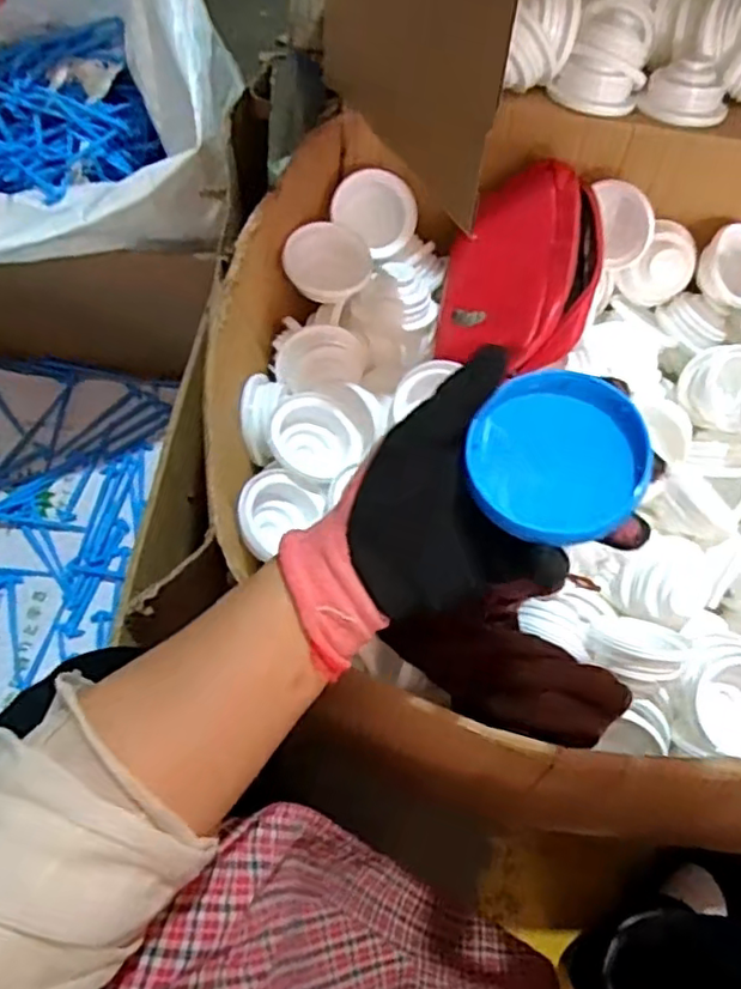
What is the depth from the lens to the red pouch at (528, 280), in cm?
61.6
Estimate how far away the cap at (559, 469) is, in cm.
32.4
